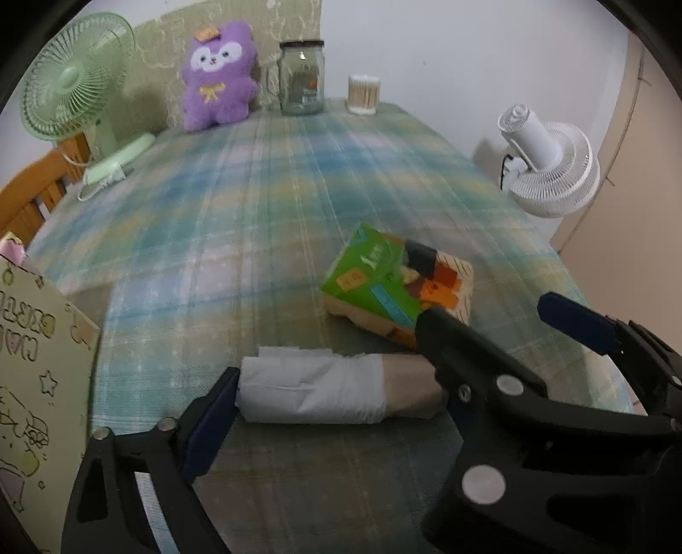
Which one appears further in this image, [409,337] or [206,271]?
[206,271]

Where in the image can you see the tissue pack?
(396, 286)

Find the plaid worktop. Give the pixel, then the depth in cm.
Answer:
(264, 221), 18.2 cm

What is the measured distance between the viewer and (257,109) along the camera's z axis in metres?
0.385

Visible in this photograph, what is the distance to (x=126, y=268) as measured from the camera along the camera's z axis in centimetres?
15.1

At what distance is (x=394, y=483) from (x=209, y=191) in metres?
0.259

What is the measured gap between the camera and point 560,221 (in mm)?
830

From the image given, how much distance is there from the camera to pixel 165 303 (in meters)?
0.137

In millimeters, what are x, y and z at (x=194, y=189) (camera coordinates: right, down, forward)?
(-147, -107, 212)

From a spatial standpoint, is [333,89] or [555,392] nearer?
[555,392]

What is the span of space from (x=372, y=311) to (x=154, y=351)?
122 millimetres

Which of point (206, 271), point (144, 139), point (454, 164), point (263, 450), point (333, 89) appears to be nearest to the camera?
point (263, 450)

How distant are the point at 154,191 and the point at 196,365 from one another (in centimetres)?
22.4

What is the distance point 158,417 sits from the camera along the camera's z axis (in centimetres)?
9.7

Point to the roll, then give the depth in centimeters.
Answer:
[336,393], 9.8 centimeters

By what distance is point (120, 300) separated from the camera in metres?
0.135

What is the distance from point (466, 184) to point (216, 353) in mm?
271

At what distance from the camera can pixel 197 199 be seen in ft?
0.660

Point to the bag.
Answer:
(38, 383)

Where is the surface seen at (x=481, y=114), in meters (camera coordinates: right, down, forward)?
(0.357, -0.476, 0.485)

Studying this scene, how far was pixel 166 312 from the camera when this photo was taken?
133 mm
